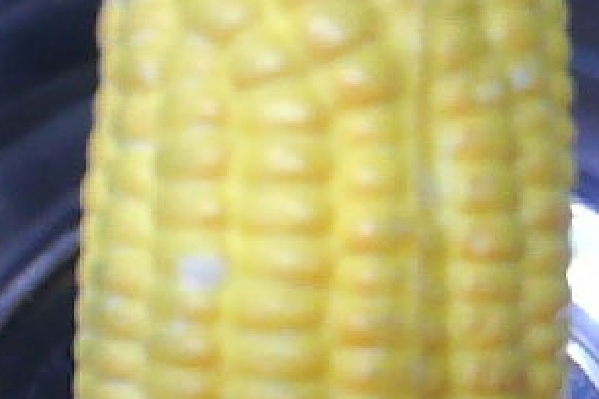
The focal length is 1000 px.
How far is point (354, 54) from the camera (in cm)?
7.9
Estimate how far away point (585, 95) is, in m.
0.19
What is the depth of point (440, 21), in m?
0.08
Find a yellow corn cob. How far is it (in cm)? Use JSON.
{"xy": [321, 340], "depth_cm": 7.8}
